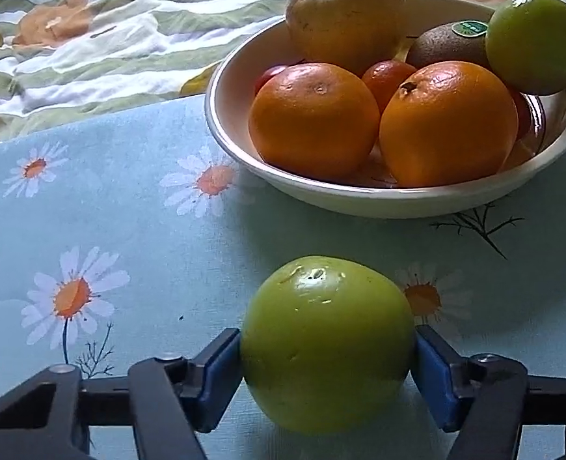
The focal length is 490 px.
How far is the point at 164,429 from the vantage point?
0.078 m

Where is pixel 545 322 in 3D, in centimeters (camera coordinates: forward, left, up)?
(16.3, -9.9, -3.6)

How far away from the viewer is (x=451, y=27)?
9.33 inches

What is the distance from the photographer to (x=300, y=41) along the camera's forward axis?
0.849 ft

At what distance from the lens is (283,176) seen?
0.621 feet

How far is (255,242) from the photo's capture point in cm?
21.9

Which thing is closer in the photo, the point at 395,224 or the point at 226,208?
the point at 395,224

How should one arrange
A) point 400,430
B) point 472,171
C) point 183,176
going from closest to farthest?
point 400,430 < point 472,171 < point 183,176

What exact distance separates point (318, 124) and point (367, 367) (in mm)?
109

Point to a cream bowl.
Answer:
(401,202)

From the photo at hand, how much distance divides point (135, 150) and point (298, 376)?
208 millimetres

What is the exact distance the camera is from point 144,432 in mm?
77

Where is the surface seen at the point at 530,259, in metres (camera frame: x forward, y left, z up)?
(0.182, -0.102, -0.012)

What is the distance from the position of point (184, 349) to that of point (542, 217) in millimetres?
164

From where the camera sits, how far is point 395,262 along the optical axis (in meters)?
0.196

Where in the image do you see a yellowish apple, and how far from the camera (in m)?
[344, 14], 0.238 m

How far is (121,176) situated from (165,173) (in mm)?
30

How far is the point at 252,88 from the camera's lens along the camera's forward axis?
0.885 feet

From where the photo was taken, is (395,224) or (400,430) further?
(395,224)

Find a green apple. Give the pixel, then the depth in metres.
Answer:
(328, 330), 0.121 metres

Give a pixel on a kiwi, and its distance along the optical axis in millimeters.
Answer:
[447,43], 231 millimeters
